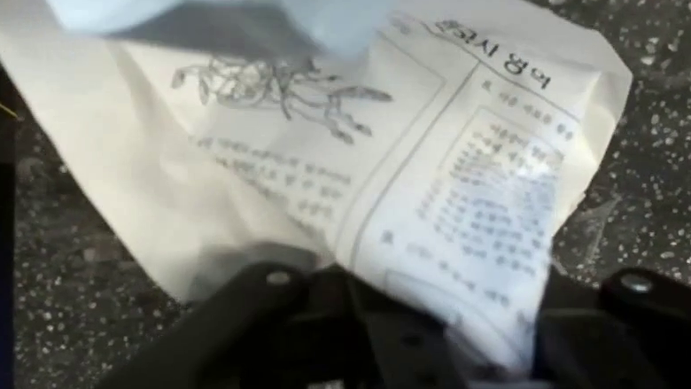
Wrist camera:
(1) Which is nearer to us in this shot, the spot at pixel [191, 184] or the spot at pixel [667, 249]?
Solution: I'd say the spot at pixel [191, 184].
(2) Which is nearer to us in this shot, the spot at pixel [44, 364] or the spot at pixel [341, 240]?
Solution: I'd say the spot at pixel [341, 240].
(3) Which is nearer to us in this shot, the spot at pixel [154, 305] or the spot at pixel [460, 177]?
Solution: I'd say the spot at pixel [460, 177].
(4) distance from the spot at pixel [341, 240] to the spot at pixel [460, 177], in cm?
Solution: Approximately 2.5 centimetres.
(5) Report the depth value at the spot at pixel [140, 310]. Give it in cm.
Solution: Estimated at 20.7 centimetres.
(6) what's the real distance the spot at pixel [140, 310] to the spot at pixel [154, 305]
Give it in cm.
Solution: Around 0.5 centimetres.
